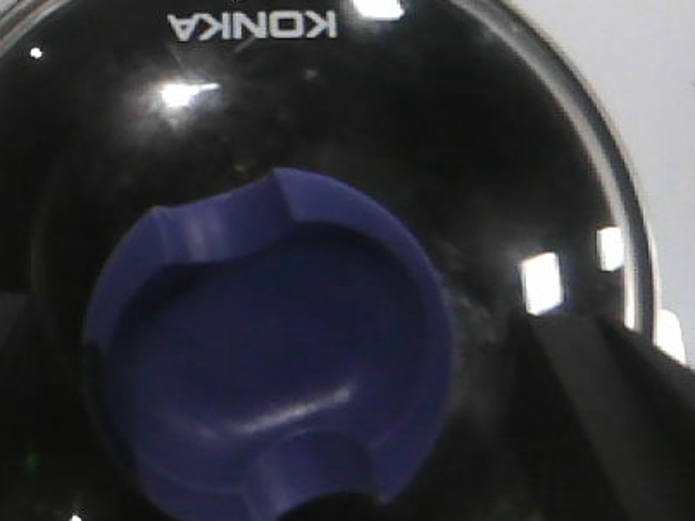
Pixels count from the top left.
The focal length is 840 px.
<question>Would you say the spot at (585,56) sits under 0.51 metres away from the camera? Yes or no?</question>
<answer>Yes.</answer>
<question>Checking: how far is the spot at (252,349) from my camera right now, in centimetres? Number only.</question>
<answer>14.6</answer>
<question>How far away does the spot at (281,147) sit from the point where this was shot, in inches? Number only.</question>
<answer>7.1</answer>
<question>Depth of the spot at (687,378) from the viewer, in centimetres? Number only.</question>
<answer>8.9</answer>
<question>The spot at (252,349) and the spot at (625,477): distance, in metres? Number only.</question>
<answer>0.075</answer>
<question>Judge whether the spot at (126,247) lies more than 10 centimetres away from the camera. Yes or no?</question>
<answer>Yes.</answer>
